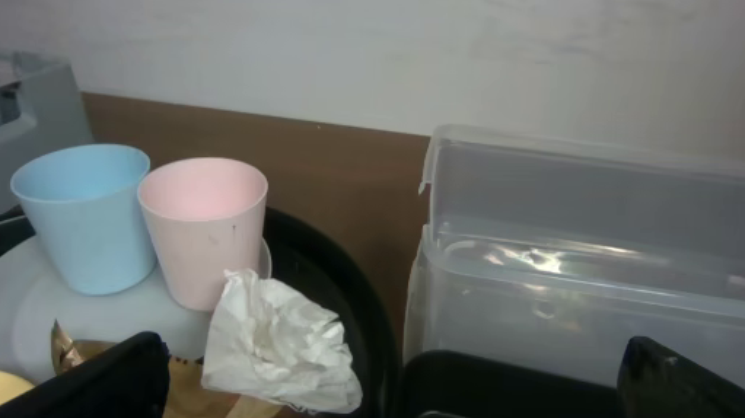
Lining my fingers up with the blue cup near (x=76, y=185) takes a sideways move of 21.6 cm to the left.
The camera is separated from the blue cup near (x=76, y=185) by 32.1 cm.
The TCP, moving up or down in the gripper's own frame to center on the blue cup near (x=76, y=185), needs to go 6.2 cm down.
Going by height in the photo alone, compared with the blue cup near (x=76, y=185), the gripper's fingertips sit lower.
